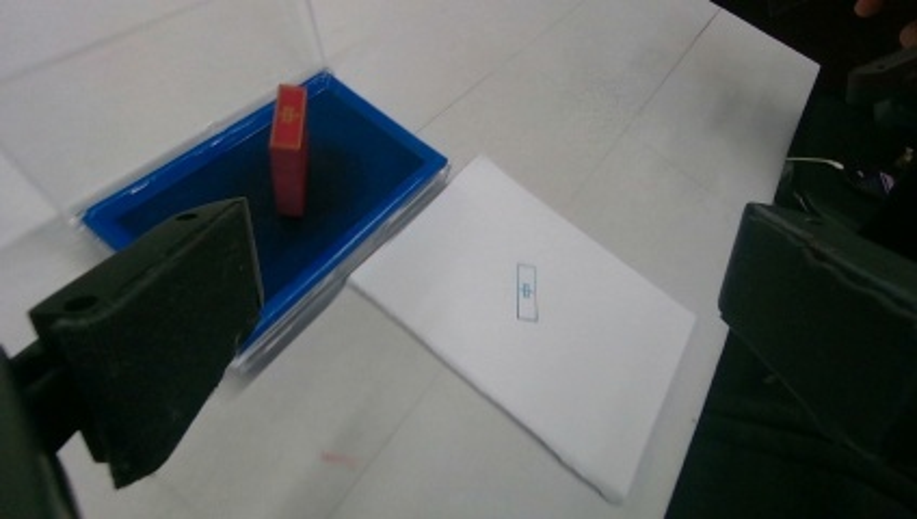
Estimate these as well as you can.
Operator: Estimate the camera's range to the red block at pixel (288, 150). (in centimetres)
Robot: Roughly 16.5 centimetres.
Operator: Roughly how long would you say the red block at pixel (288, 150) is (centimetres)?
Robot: Roughly 5.1 centimetres.
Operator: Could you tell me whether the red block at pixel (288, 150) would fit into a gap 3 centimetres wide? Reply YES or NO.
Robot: YES.
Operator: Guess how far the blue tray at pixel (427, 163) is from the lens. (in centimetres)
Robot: Roughly 23.3 centimetres.
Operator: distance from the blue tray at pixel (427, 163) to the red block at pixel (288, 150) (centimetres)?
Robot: Roughly 8.2 centimetres.
